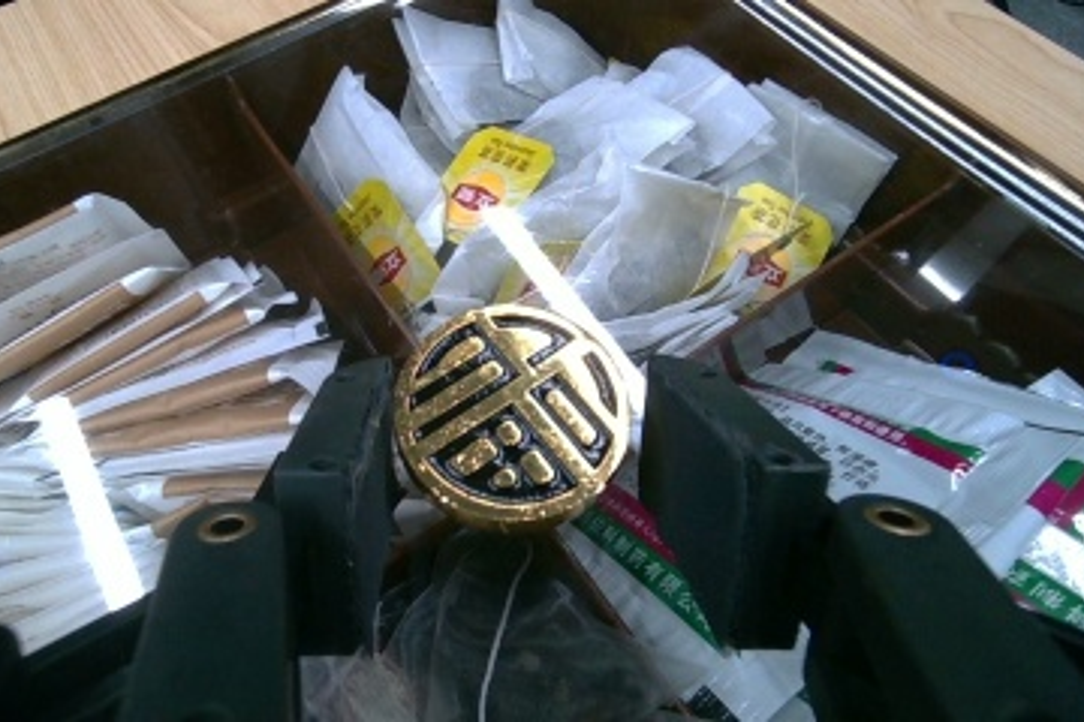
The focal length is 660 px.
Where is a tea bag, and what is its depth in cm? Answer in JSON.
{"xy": [648, 248], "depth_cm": 14.6}
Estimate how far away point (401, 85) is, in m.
0.182
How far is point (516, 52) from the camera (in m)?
0.181
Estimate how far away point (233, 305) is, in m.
0.156
